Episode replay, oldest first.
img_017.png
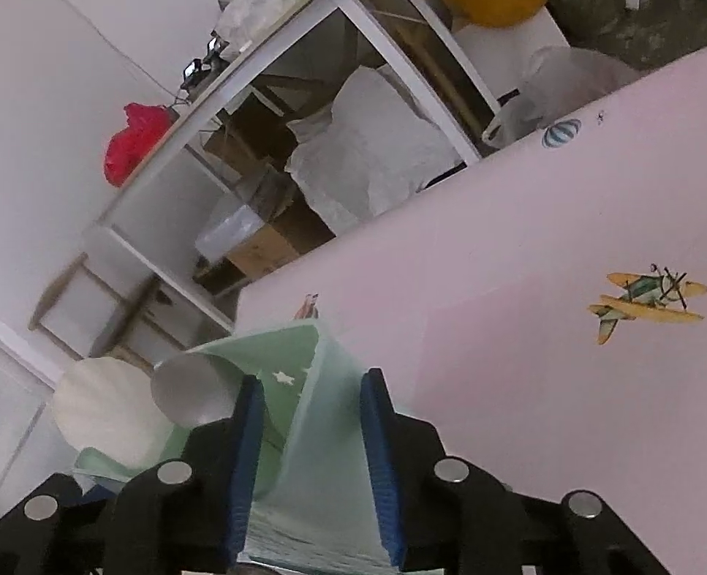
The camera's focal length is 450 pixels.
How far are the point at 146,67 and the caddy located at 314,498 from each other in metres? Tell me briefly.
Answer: About 2.789 meters, straight-line.
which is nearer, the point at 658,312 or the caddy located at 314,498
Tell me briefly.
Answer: the caddy located at 314,498
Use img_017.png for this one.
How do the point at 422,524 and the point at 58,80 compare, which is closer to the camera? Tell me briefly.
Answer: It's the point at 422,524.
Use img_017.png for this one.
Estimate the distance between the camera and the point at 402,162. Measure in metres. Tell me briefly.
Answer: Approximately 1.451 meters.
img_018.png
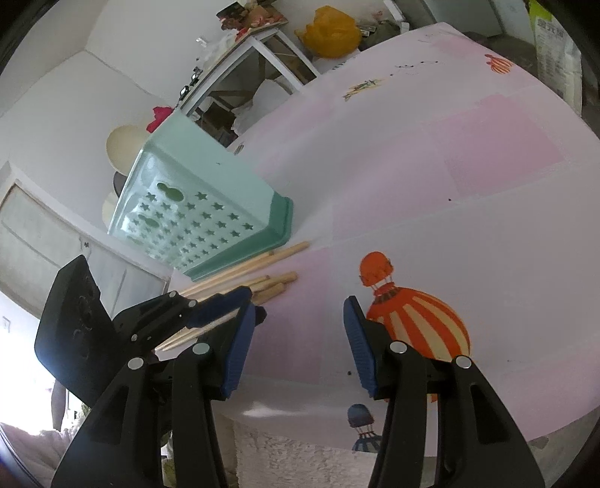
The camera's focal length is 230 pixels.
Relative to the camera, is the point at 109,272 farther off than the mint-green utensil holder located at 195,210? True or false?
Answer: true
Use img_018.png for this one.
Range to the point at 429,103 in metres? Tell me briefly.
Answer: 0.165 meters or so.
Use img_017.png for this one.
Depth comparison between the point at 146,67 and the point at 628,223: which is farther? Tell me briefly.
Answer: That's the point at 146,67.
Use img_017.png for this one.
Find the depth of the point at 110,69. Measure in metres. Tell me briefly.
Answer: I'd say 2.109 meters.
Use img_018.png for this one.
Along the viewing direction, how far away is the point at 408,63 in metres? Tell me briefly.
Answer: Around 0.220 meters.
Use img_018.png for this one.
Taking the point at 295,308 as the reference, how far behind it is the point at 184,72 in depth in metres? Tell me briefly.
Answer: The point at 184,72 is farther by 1.484 meters.
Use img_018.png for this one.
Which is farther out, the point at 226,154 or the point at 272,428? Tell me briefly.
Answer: It's the point at 226,154.
